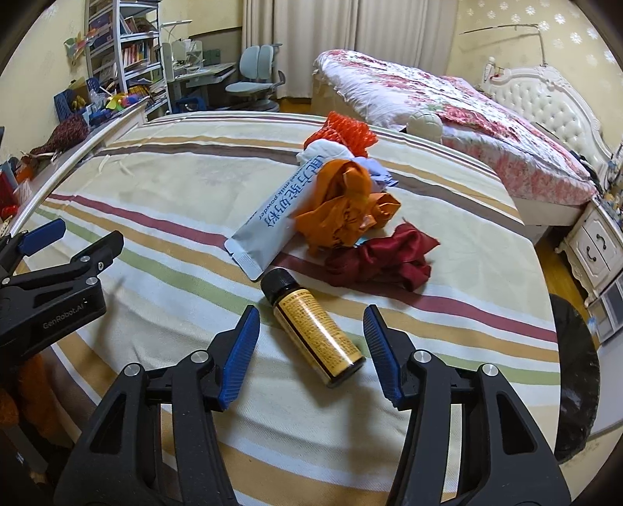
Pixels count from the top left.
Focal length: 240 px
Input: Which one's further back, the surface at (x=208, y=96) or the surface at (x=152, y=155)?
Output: That would be the surface at (x=208, y=96).
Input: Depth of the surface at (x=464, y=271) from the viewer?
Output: The camera is 6.5 in from the surface at (x=464, y=271).
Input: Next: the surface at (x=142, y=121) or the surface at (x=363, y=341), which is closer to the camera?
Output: The surface at (x=363, y=341), I think.
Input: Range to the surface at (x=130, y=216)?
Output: Roughly 7.5 in.
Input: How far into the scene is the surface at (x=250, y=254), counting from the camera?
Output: It's roughly 6.4 in from the lens.
